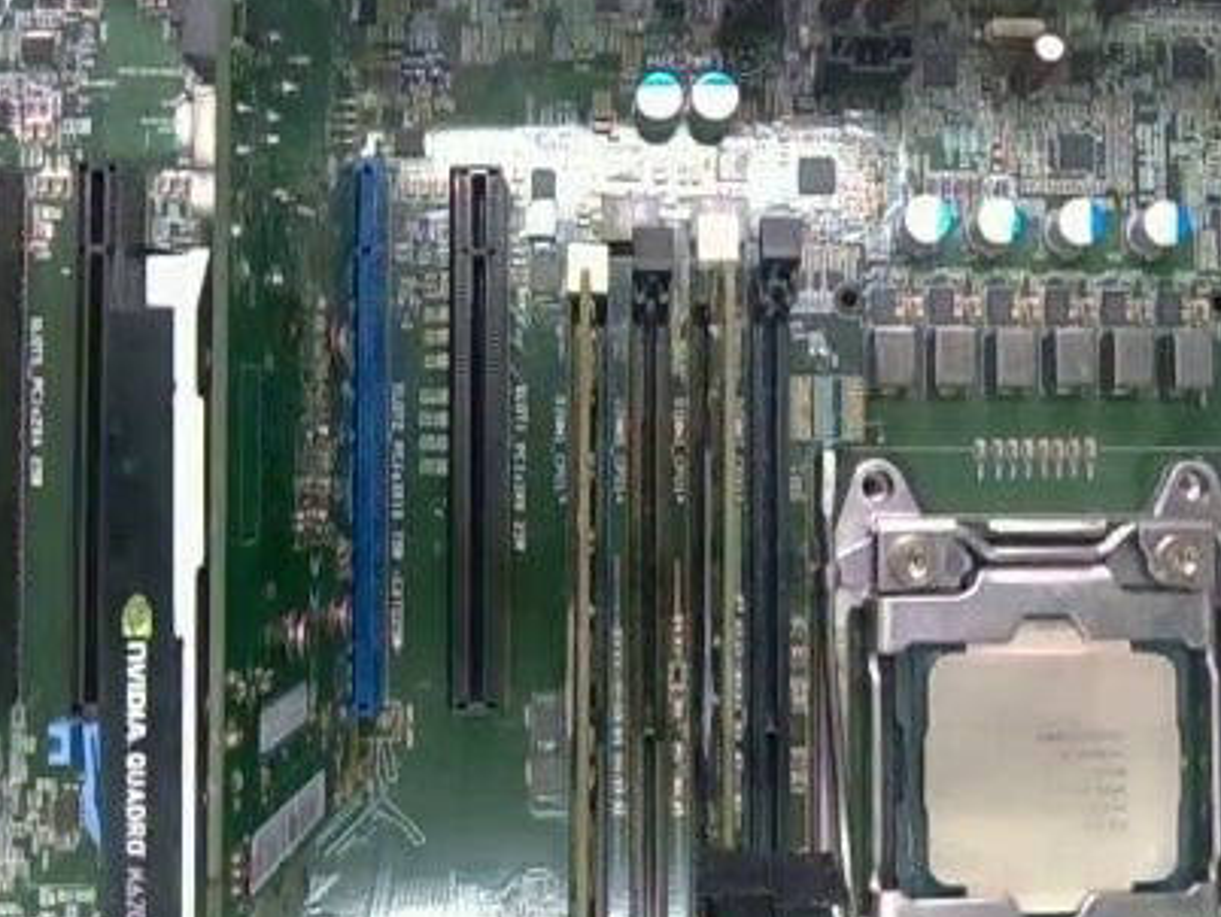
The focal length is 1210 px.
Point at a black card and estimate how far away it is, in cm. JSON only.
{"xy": [150, 702], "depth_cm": 13.3}
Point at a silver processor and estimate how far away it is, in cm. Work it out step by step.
Position in the image: (1049, 760)
Endpoints: (1053, 623), (1053, 912)
Apparent span = 912 − 623 = 289 px
Real span ≈ 4.8 cm
Depth = focal length × real span ÷ apparent span = 1210 × 4.8 ÷ 289 = 20.1 cm
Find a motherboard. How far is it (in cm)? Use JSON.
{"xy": [526, 885], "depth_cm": 20.3}
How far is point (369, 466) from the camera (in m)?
0.196
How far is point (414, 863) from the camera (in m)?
0.202
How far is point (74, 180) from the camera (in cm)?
20.1
